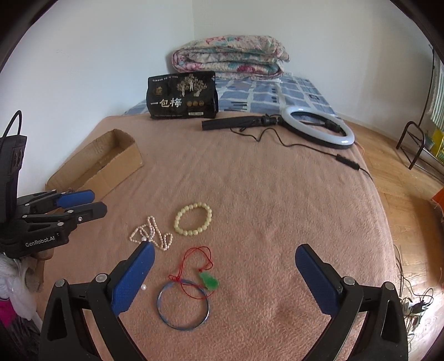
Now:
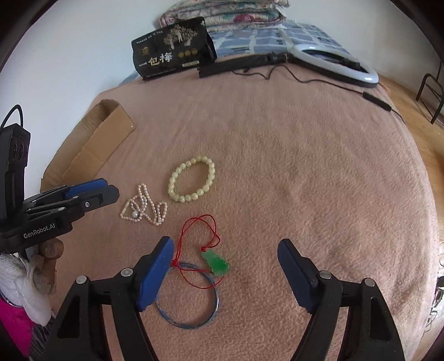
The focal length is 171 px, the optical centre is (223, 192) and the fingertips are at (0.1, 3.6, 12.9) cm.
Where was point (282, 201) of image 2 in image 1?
[259, 241]
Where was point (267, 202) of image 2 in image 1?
[248, 241]
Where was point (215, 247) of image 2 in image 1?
[209, 269]
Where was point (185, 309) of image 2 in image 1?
[183, 315]
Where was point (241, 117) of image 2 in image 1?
[234, 175]
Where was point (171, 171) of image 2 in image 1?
[177, 210]
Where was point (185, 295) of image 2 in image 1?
[183, 304]
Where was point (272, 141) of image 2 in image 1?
[255, 197]
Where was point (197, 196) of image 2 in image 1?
[198, 232]
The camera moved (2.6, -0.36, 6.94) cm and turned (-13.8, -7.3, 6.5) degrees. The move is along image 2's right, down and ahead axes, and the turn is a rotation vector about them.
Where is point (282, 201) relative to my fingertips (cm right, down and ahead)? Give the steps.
Same point in image 1: (259, 241)
Lens distortion: small
With the camera's turn undone = (259, 241) rotated by (13.8, 7.3, -6.5) degrees = (284, 194)
Parallax in y = 194 - 201 = -7 px, too small to triangulate
Estimated depth ≈ 16.5 cm
Right of the camera ≈ 6.0 cm
Down from the camera ≈ 0.8 cm
From the fingertips = (right, down, depth) - fingertips = (6.0, 0.8, 16.5) - (0.1, 3.6, 12.9) = (5.9, -2.8, 3.6) cm
Would closing now pinch that exact spot? no
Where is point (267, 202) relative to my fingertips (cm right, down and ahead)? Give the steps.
Same point in image 1: (248, 241)
Lens distortion: small
With the camera's turn undone = (248, 241) rotated by (13.8, 7.3, -6.5) degrees = (273, 195)
Parallax in y = 195 - 202 = -7 px, too small to triangulate
Estimated depth ≈ 16.8 cm
Right of the camera = (x - centre x) · depth / focal length = (267 - 223) · 16.8 / 171 = 4.3 cm
Down from the camera = (y - centre y) · depth / focal length = (202 - 192) · 16.8 / 171 = 1.0 cm
From the fingertips = (right, down, depth) - fingertips = (4.3, 1.0, 16.8) - (0.1, 3.6, 12.9) = (4.2, -2.6, 3.9) cm
Would closing now pinch that exact spot? no
